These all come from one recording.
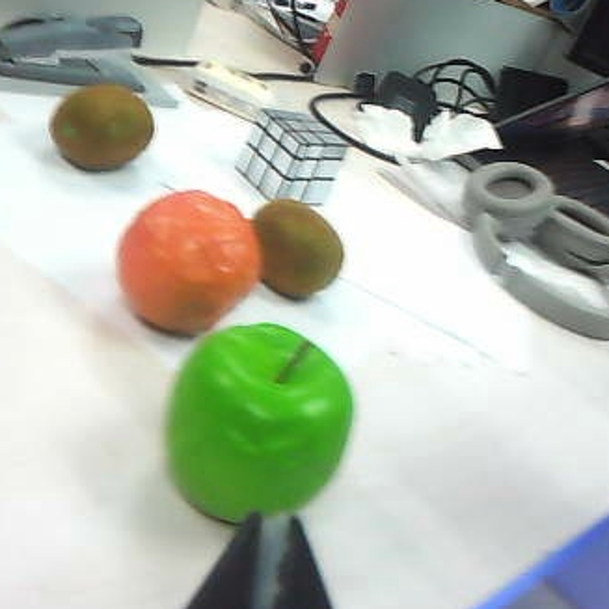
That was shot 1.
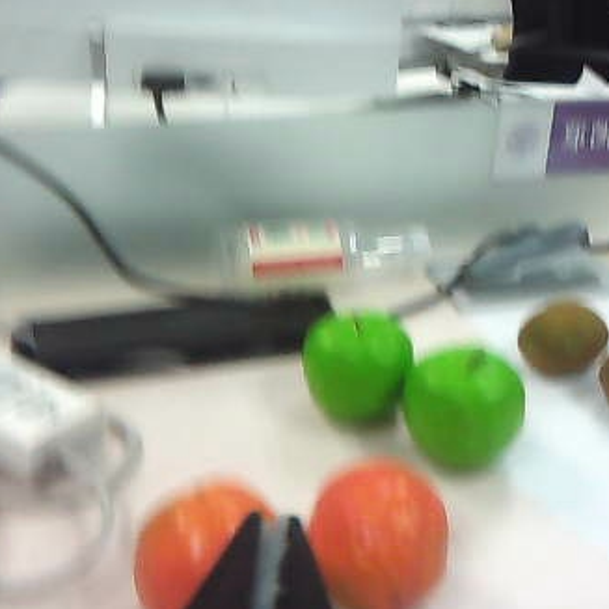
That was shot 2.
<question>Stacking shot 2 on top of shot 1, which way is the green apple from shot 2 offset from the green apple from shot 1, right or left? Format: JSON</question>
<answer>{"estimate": "right"}</answer>
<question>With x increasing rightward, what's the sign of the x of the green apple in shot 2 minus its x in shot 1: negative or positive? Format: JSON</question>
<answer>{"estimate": "positive"}</answer>
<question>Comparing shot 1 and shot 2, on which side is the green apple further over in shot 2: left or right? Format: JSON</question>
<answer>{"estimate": "right"}</answer>
